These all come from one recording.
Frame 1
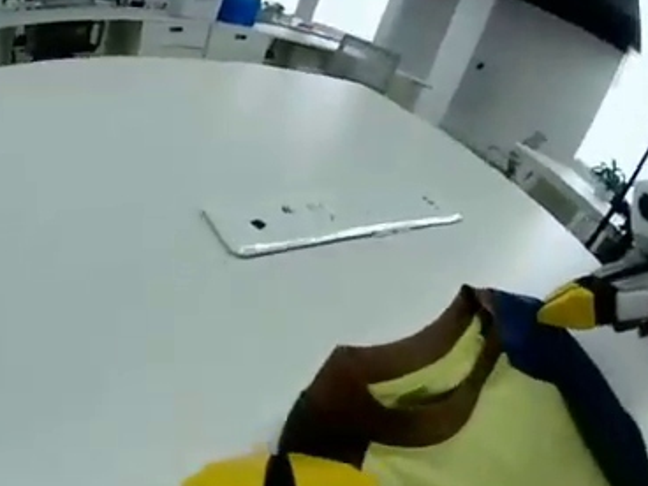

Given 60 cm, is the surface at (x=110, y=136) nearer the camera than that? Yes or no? Yes.
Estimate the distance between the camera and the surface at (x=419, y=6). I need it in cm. 375.1 cm.
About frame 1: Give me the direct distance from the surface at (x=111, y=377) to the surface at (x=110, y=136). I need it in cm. 25.9 cm.
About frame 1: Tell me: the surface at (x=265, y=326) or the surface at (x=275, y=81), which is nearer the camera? The surface at (x=265, y=326).
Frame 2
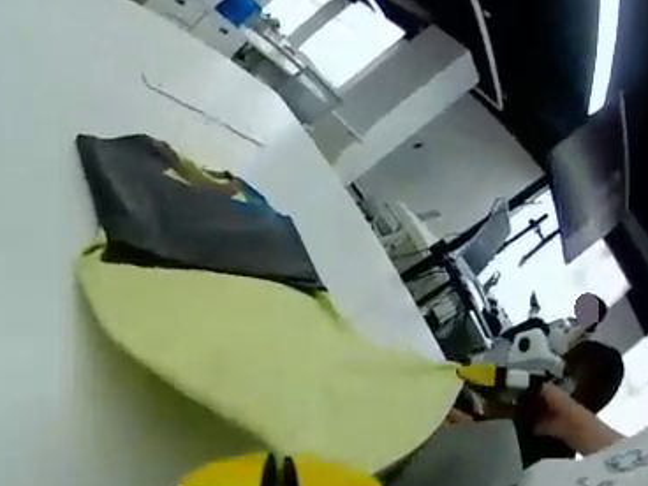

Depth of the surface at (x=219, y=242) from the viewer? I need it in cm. 36.6 cm.
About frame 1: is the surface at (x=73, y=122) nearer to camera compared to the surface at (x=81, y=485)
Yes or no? No.
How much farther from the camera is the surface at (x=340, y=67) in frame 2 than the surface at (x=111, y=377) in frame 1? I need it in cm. 540.7 cm.
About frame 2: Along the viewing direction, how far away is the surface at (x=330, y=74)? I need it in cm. 557.8 cm.
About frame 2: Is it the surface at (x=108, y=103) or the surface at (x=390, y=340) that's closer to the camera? The surface at (x=108, y=103).
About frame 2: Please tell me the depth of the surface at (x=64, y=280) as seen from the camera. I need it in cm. 20.6 cm.
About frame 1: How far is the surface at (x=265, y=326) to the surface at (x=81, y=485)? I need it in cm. 11.8 cm.
